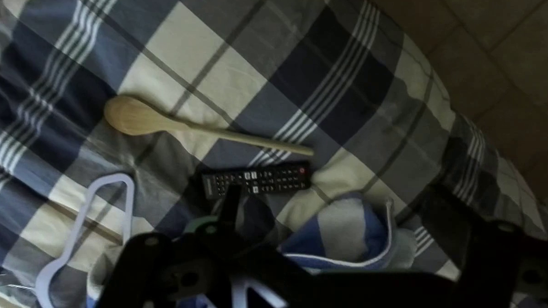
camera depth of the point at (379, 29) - 53.6 cm
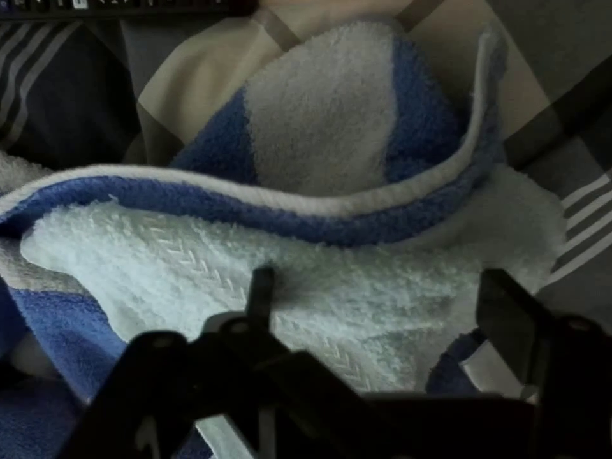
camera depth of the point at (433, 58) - 22.1 cm
